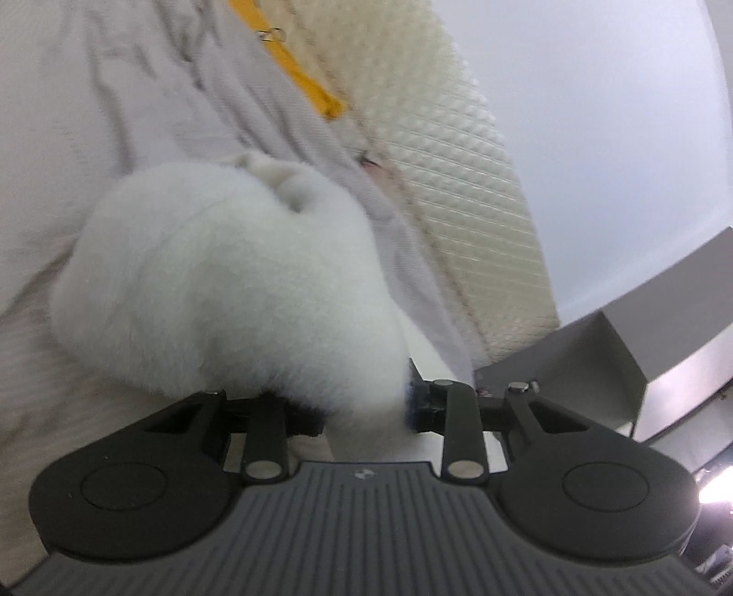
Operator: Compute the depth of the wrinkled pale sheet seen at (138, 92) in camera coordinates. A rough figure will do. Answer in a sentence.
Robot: That's 294 mm.
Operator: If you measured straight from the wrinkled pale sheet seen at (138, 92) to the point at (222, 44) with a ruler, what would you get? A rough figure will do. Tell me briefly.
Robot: Straight line: 268 mm.
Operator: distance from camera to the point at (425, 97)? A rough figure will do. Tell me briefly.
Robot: 928 mm.
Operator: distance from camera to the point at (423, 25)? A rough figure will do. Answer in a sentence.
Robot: It's about 792 mm away.
